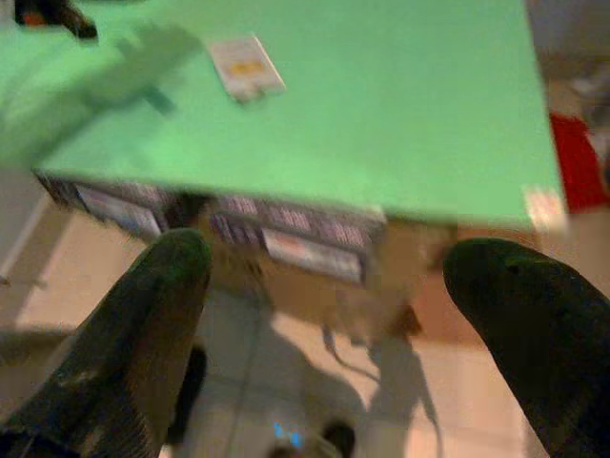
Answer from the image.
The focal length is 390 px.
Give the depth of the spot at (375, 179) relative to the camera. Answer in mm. Somewhere near 288mm.
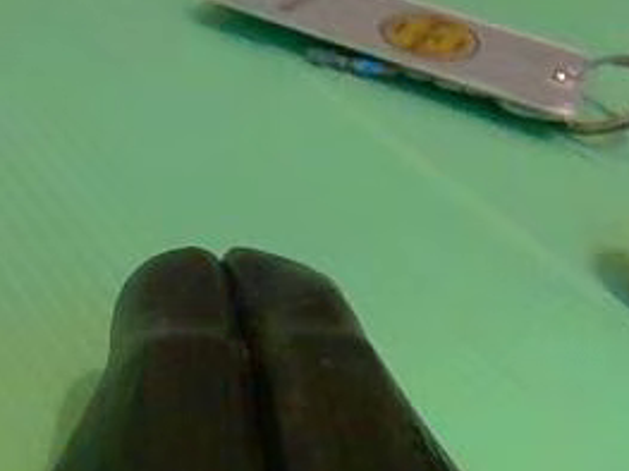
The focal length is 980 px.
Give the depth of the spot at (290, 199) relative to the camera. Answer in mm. Somewhere near 177mm.
